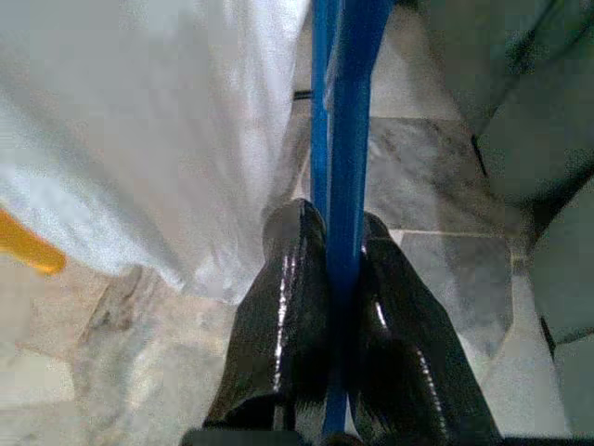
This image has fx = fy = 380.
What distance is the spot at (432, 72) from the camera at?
Around 97.8cm.
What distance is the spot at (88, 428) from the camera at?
Around 68.5cm.
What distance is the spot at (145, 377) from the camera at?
Around 71.4cm.
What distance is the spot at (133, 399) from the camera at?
Around 70.0cm.
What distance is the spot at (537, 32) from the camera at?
Around 53.6cm.
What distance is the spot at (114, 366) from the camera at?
Around 72.5cm.
